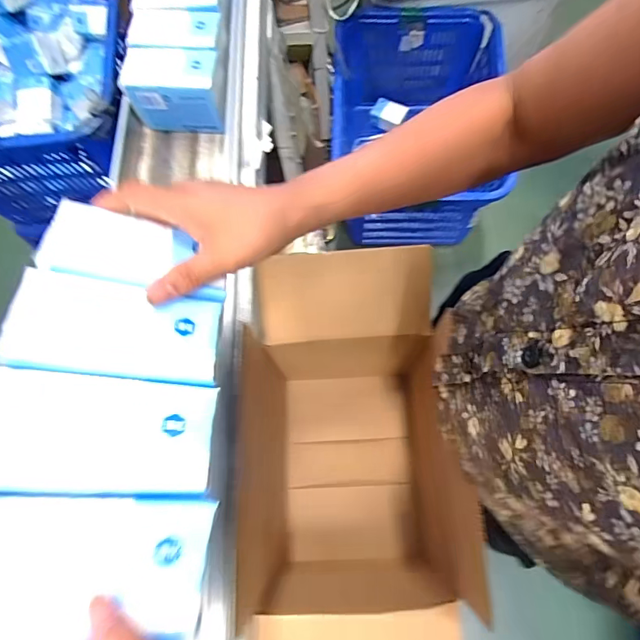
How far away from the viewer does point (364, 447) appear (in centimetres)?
83.7

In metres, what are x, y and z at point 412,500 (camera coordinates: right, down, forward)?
(0.169, 0.328, 0.801)

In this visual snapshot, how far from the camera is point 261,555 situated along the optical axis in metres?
0.677

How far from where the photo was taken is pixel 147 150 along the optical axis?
0.645 metres

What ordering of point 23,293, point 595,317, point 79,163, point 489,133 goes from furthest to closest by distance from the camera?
point 79,163
point 489,133
point 23,293
point 595,317

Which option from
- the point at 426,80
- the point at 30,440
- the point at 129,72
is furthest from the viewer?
the point at 426,80

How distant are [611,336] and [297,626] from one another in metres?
0.492

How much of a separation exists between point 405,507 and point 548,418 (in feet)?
2.016

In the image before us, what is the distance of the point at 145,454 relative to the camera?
0.256 metres

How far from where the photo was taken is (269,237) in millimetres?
318

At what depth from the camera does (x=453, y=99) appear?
35.4cm

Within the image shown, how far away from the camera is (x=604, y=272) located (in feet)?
0.699

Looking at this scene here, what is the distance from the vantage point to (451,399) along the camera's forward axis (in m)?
0.375

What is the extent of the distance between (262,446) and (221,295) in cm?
56.6

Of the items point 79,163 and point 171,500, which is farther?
point 79,163

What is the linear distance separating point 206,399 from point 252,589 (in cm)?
48.3

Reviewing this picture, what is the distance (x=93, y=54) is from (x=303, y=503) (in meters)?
1.226

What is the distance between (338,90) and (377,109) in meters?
0.360

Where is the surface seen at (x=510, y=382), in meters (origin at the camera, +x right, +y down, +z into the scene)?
(0.127, 0.042, 0.289)

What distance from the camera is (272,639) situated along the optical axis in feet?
1.686

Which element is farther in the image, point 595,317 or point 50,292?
point 50,292

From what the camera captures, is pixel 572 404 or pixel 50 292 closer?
pixel 572 404

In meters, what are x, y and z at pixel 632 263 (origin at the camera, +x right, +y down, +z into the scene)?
(0.146, -0.026, 0.199)
